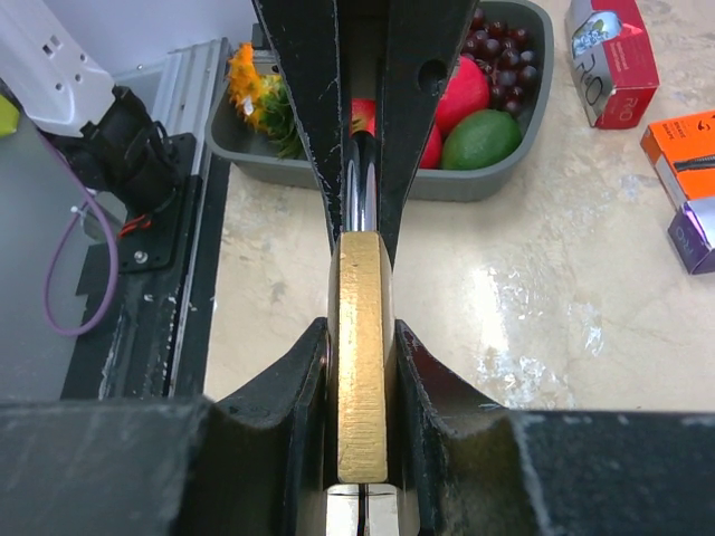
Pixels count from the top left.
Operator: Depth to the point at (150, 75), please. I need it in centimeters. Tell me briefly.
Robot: It's 65.7 cm away.
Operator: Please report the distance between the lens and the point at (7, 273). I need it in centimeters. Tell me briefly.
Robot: Approximately 52.1 cm.
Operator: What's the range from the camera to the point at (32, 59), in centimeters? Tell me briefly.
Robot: It's 33.3 cm away.
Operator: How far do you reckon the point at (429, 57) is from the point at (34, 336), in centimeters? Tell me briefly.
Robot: Approximately 53.2 cm.
